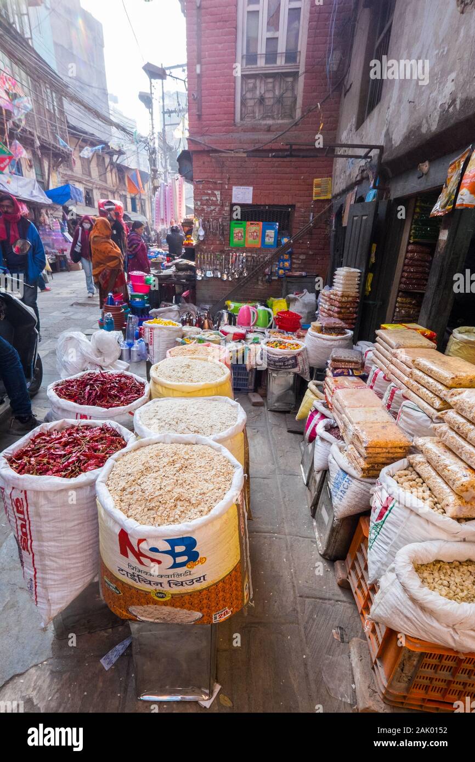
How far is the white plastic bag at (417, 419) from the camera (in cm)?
246.3
